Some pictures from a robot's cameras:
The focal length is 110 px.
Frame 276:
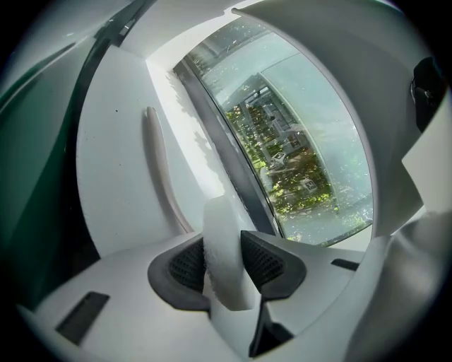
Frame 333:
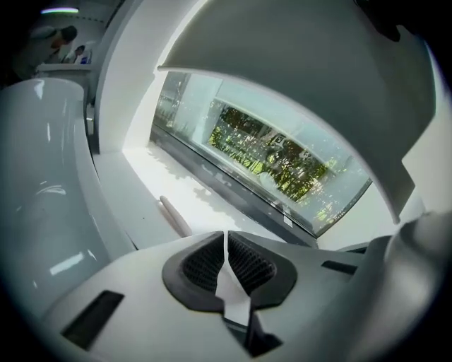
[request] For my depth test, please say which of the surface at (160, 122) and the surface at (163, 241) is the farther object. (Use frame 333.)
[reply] surface at (160, 122)
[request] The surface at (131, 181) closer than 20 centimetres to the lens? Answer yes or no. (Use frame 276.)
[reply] yes
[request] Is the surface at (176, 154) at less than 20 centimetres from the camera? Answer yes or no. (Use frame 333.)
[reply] no
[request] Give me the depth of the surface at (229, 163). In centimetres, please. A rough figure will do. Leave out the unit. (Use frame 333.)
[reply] 53
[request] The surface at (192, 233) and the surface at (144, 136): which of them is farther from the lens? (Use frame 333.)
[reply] surface at (144, 136)
